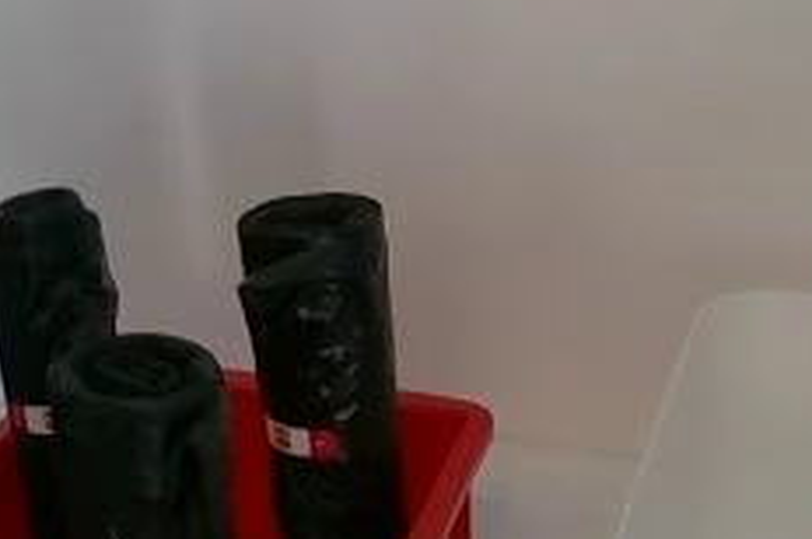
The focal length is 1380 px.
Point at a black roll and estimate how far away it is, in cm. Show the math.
Position in the image: (313, 250)
Edge pixels: (266, 424), (392, 415)
Size in pixels = sqrt((392 - 266)^2 + (424 - 415)^2) = 126 px
Actual size: about 4.1 cm
Depth = focal length * actual size / size in pixels = 1380 * 4.1 / 126 = 44.9 cm
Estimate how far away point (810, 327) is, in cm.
50.2
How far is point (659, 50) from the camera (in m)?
0.543
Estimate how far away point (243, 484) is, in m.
0.530
